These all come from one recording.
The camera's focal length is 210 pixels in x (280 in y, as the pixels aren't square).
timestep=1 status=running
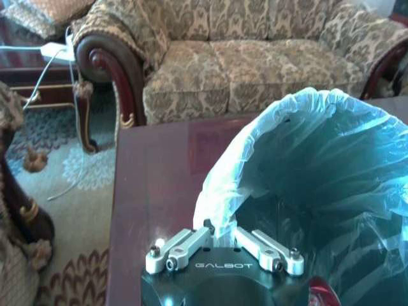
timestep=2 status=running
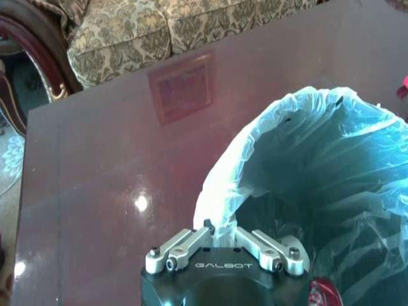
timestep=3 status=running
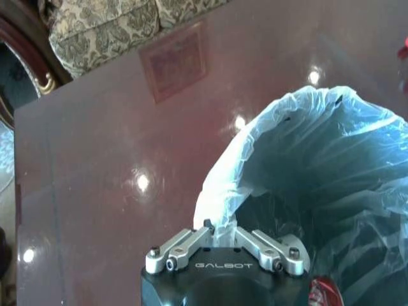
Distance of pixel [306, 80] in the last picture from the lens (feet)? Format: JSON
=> {"result_ft": 2.0}
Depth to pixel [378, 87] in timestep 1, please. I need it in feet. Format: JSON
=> {"result_ft": 5.4}
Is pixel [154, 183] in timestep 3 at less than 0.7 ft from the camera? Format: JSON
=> {"result": false}
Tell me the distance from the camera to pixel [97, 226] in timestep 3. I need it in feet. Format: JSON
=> {"result_ft": 1.6}
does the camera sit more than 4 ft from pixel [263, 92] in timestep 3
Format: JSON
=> {"result": false}
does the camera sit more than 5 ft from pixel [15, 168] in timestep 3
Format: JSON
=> {"result": false}
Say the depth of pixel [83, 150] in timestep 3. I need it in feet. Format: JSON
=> {"result_ft": 1.9}
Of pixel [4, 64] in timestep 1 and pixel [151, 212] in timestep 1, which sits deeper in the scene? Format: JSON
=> {"result": "pixel [4, 64] in timestep 1"}
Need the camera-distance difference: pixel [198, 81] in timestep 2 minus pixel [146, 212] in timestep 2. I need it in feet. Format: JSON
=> {"result_ft": 0.8}
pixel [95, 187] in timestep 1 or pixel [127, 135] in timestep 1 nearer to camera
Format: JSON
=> {"result": "pixel [127, 135] in timestep 1"}
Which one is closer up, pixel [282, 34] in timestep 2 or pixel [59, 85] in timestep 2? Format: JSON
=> {"result": "pixel [282, 34] in timestep 2"}
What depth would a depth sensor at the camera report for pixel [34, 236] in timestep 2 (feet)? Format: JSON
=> {"result_ft": 1.6}
